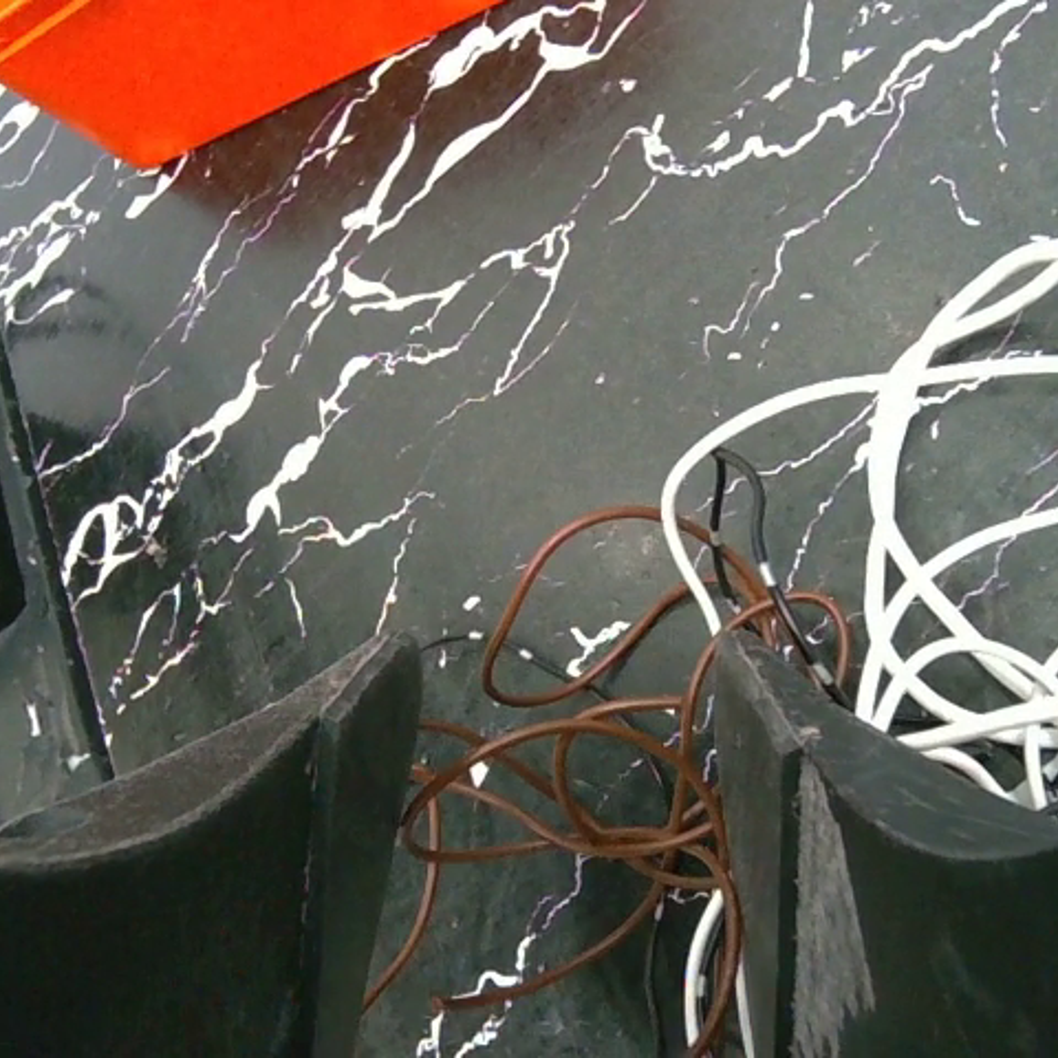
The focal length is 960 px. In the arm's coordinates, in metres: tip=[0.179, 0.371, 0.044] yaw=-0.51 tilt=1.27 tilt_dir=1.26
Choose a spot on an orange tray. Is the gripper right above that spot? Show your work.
Orange tray: at (157, 71)
Spot straight below the gripper: (648, 681)
Gap right in the picture ≈ -0.134 m
Gap up in the picture ≈ 0.182 m
Picture right, in the arm's axes = (cos(yaw), sin(yaw)) = (cos(-0.51), sin(-0.51)) = (0.873, -0.488)
Picture up, in the arm's axes = (-sin(yaw), cos(yaw)) = (0.488, 0.873)
Move = gap right × picture right + gap up × picture up = -0.134 × (0.873, -0.488) + 0.182 × (0.488, 0.873) = (-0.028, 0.224) m
New position = tip + move = (0.179, 0.371) + (-0.028, 0.224) = (0.151, 0.595) m
Length of the move = √((-0.028)² + 0.224²) = 0.226 m
Lined up (within 0.02 m)? 0.226 ≥ 0.02, so no
